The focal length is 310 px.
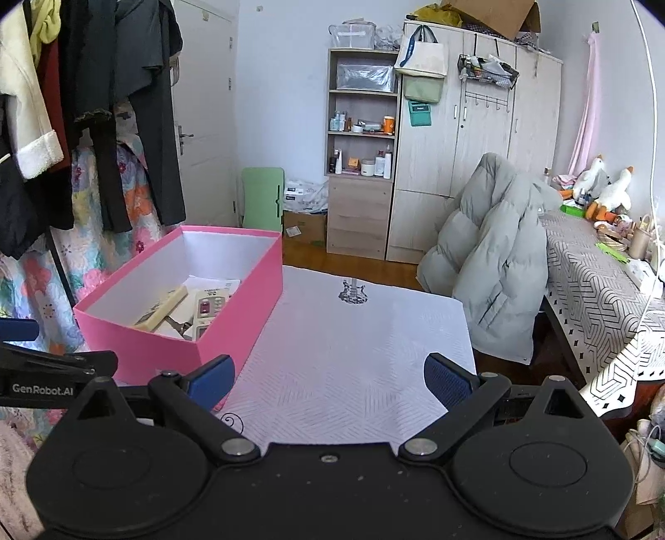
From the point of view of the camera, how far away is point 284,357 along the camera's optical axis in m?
0.415

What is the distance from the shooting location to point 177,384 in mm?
88

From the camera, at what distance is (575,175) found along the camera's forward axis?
1340 millimetres

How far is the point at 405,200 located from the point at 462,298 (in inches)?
52.55

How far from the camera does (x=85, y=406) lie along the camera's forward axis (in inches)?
2.49

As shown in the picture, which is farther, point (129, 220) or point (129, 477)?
point (129, 220)

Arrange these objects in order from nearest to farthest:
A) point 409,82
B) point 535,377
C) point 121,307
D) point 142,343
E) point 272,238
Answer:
point 142,343
point 121,307
point 272,238
point 535,377
point 409,82

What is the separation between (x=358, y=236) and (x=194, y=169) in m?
1.283

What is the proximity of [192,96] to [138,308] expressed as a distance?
1.884m

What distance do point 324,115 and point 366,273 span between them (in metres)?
1.247

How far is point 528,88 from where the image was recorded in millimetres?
1420

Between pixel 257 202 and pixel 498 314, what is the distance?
2233mm

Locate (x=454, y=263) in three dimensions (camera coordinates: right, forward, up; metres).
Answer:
(0.464, 1.072, 0.093)

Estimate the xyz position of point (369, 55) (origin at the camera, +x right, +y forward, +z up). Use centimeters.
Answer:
(27.5, 162.7, 155.5)

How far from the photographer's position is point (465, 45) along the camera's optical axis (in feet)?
4.494

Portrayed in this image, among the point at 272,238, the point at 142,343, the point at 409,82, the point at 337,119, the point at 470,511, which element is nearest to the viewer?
the point at 470,511

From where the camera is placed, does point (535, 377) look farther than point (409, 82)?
No

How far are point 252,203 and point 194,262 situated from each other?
221.9cm

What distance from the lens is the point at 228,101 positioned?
6.810 feet

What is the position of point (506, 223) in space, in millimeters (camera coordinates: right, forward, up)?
(518, 783, 191)

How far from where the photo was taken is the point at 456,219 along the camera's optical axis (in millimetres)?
1065

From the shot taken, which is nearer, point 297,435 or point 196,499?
point 196,499

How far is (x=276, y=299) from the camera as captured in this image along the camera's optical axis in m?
0.513
